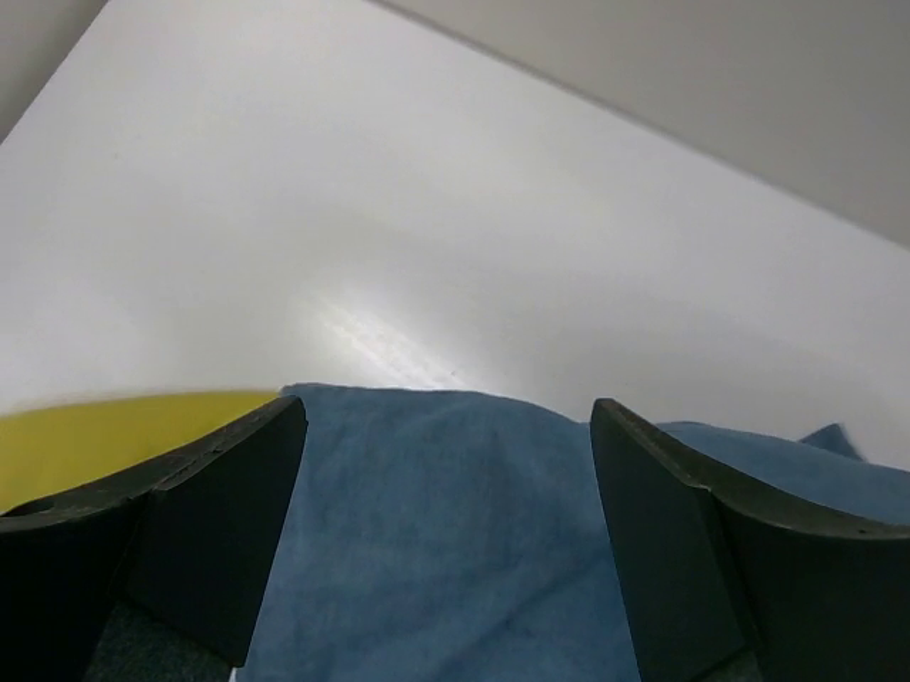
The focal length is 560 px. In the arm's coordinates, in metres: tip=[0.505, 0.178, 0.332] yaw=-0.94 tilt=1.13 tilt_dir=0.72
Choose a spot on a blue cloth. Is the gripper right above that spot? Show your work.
Blue cloth: pixel (444, 554)
Spot straight below the gripper: (528, 448)
Gap right in the picture ≈ -0.052 m
Gap up in the picture ≈ -0.064 m
Picture right, in the arm's axes = (cos(yaw), sin(yaw)) = (cos(-0.94), sin(-0.94)) = (0.590, -0.808)
Picture up, in the arm's axes = (-sin(yaw), cos(yaw)) = (0.808, 0.590)
Move = gap right × picture right + gap up × picture up = -0.052 × (0.590, -0.808) + (-0.064) × (0.808, 0.590) = (-0.082, 0.004) m
New position = tip + move = (0.505, 0.178) + (-0.082, 0.004) = (0.423, 0.182) m
Distance to move = √((-0.082)² + 0.004²) = 0.082 m
Lined up (within 0.02 m)? 0.082 ≥ 0.02, so no
